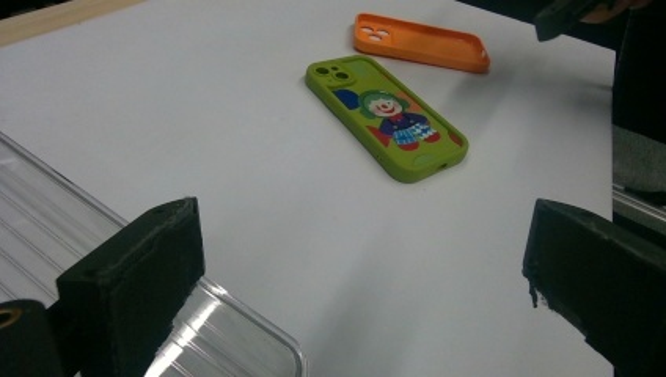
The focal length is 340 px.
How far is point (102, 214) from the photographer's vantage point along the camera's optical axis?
0.200m

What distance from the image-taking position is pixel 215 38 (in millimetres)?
347

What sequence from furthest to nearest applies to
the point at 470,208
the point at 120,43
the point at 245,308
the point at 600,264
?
the point at 120,43 → the point at 470,208 → the point at 245,308 → the point at 600,264

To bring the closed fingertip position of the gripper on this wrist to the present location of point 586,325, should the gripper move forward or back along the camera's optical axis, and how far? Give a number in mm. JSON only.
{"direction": "back", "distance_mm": 42}

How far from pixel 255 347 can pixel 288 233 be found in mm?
67

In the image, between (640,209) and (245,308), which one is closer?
(245,308)

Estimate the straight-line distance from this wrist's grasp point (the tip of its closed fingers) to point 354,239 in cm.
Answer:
10.1

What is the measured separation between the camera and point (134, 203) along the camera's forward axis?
207 millimetres

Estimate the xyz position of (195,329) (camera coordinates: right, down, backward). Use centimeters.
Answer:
(-6.7, 6.8, -16.5)

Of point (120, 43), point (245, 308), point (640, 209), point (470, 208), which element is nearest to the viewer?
point (245, 308)

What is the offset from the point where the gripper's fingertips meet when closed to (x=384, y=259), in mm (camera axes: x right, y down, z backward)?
(21, 35, -92)

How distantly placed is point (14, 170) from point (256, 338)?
0.188 metres

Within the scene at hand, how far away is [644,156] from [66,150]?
1931 mm

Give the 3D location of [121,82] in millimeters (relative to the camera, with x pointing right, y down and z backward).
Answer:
(-176, -88, -282)

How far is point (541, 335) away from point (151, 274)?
205mm

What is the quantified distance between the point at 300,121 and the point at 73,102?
17.4cm

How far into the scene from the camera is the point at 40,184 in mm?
207

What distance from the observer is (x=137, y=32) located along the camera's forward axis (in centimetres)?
33.6

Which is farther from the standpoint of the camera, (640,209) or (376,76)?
(640,209)

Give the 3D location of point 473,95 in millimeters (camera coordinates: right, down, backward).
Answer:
(141, -94, -341)

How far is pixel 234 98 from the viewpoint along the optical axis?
0.287 m

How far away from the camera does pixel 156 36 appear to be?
335 mm

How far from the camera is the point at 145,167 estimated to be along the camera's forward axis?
0.745 feet

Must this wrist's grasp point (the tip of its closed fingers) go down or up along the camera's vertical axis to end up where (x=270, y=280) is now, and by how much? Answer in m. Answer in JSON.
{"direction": "down", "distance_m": 0.043}

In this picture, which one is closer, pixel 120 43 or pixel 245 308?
pixel 245 308

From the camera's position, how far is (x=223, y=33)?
1.164ft

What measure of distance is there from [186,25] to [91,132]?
0.574ft
